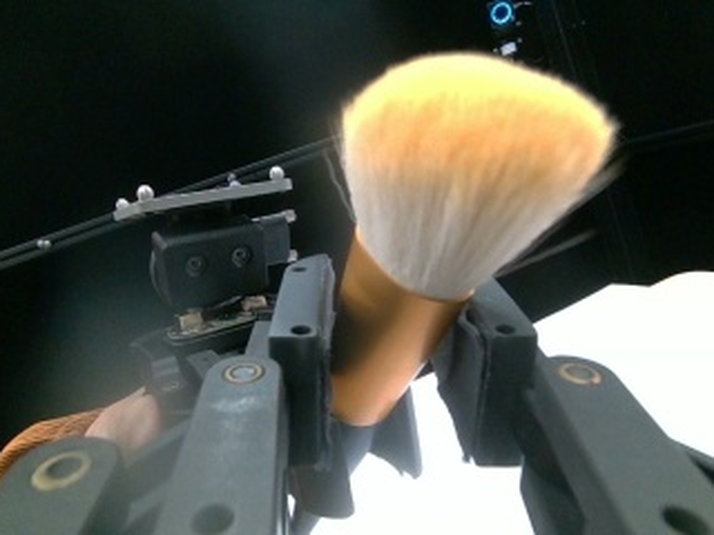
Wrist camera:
Q1. How far do you reckon the bristles seen at (474, 168) is from the spot at pixel (92, 391), in millimetres? Digits only.
A1. 1208

Q2. What's the z-distance of the bristles seen at (474, 168) from the camera, in millimetres? Digits only.
A2. 67

Q3. Depth of the spot at pixel (94, 304) from the viewer, in millimetres? Digits only.
A3. 1058

Q4. Give an estimate of the distance between the gold ferrule seen at (380, 344) and the spot at pixel (329, 110). Measure in millimetres. Digits only.
A4. 1243

